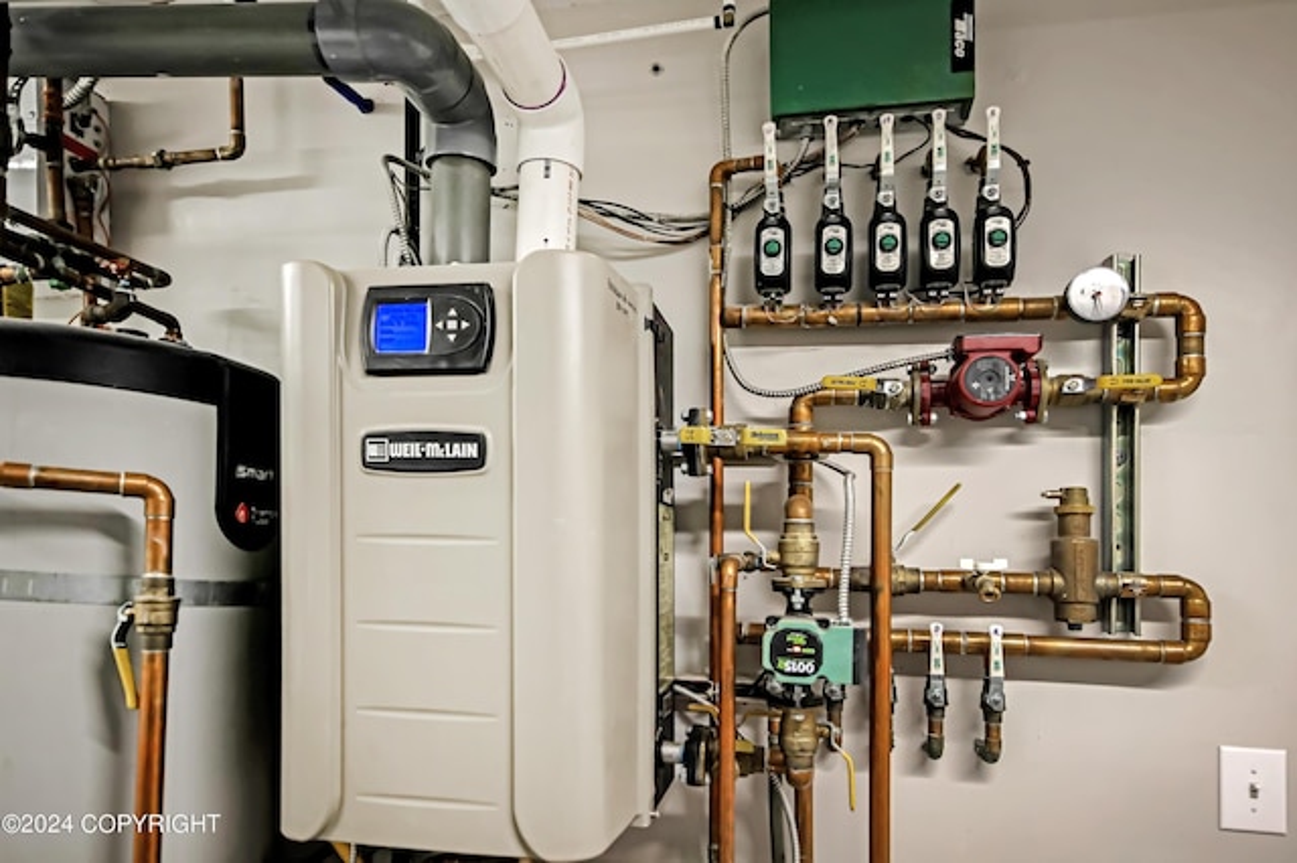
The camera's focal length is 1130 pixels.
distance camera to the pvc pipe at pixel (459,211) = 1.40 metres.
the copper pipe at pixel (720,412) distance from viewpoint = 1.58 metres.
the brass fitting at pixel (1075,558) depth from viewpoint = 1.44 metres.
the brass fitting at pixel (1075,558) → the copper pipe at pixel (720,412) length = 0.50 metres.
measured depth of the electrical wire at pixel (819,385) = 1.53 metres.
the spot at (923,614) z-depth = 1.55 metres.
